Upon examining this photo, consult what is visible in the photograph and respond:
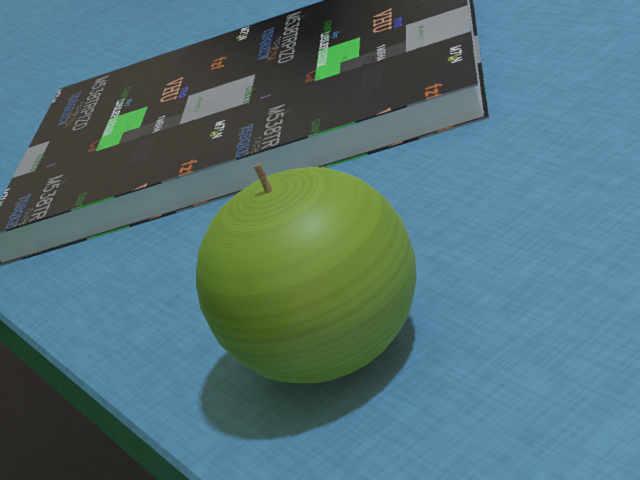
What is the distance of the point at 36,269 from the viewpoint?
59.0 centimetres

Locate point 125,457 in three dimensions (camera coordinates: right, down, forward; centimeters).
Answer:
(-26.4, 29.6, 175.2)

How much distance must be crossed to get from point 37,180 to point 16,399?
4.655 feet

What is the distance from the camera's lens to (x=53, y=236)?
59.8 centimetres

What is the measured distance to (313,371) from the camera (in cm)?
41.0

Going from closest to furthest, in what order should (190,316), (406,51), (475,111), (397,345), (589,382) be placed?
(589,382) → (397,345) → (190,316) → (475,111) → (406,51)

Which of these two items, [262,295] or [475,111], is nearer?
[262,295]

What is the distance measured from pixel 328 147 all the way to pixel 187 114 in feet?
0.324

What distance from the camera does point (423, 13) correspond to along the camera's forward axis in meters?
0.633

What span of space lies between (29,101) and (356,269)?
449mm

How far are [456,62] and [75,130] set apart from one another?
0.214m

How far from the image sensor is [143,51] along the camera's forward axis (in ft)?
2.607

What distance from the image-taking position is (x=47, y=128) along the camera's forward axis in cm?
68.9

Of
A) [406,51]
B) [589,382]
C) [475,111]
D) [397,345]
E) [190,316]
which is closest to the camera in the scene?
[589,382]

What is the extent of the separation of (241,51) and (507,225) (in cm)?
25.1

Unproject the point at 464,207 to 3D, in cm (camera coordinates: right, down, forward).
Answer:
(5.6, -1.3, 49.8)

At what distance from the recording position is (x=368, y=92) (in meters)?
0.578

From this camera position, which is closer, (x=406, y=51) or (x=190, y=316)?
(x=190, y=316)

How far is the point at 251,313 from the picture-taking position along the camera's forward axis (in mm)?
400

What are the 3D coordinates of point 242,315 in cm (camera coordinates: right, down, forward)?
(-2.4, 2.4, 40.2)

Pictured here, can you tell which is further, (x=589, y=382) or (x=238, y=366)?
(x=238, y=366)

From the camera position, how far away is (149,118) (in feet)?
2.125
